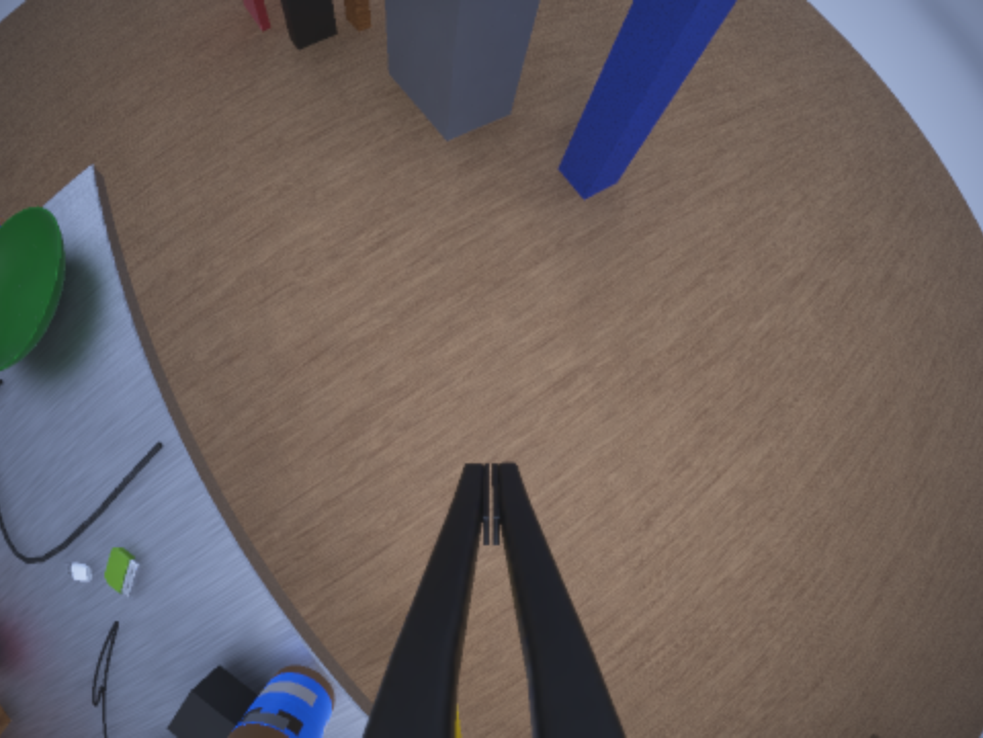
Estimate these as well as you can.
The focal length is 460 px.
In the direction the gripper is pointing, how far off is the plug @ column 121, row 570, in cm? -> ~8.8 centimetres
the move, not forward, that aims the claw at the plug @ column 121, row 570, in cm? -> 30.2 centimetres left, 15.7 centimetres down
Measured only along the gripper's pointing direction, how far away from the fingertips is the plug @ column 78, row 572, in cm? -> ~7.8 centimetres
